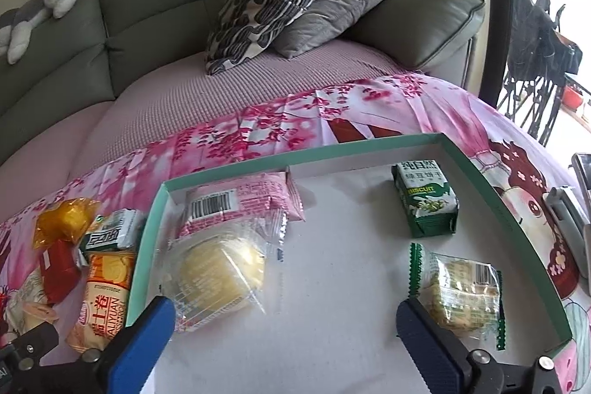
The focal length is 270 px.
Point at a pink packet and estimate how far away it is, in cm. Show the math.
Position in the image: (248, 196)
Edge pixels: (185, 209), (298, 194)
Apparent size = √((298 - 185)² + (209 - 194)²) = 114 px
Physical size ≈ 9.2 cm
Depth = focal length × physical size / apparent size = 270 × 9.2 / 114 = 21.8 cm
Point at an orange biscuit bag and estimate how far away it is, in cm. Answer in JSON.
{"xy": [104, 307], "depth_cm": 15.5}
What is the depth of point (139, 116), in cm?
43.6
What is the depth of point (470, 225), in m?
0.19
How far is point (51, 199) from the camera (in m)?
0.33
